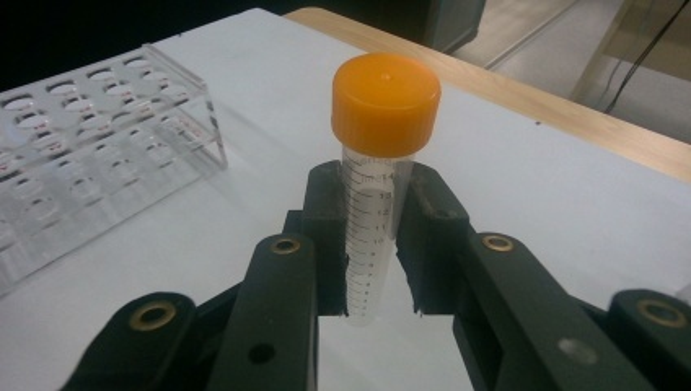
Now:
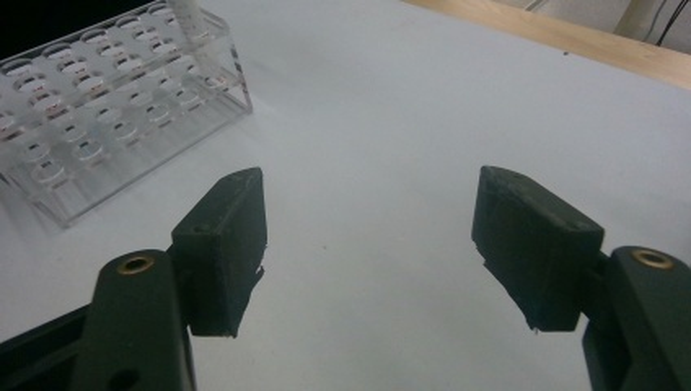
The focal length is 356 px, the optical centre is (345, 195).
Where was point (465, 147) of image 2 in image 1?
hidden
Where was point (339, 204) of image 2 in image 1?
hidden
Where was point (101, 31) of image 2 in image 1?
[107, 68]
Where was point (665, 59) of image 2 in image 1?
[626, 132]
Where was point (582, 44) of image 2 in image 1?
[554, 112]
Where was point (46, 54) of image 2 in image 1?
[48, 88]
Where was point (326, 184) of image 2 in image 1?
hidden
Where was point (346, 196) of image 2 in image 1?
hidden
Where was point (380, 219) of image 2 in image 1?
hidden
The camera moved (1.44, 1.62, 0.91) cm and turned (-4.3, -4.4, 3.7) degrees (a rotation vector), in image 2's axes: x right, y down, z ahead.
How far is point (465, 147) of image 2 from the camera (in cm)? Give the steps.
Same point in image 1: hidden, so can't triangulate
Estimated depth ~ 25.0 cm
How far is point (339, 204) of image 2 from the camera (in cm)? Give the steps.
Same point in image 1: hidden, so can't triangulate
Estimated depth ~ 22.5 cm
